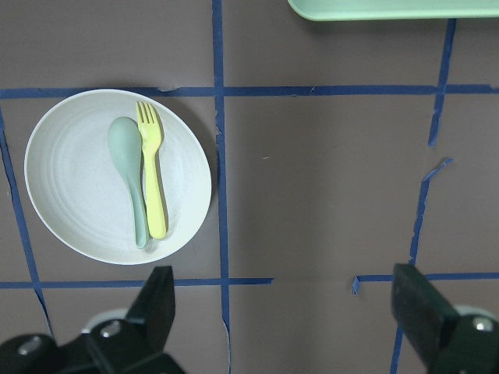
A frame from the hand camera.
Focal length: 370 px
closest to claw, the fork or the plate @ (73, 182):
fork
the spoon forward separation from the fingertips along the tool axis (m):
0.251
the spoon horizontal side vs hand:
left
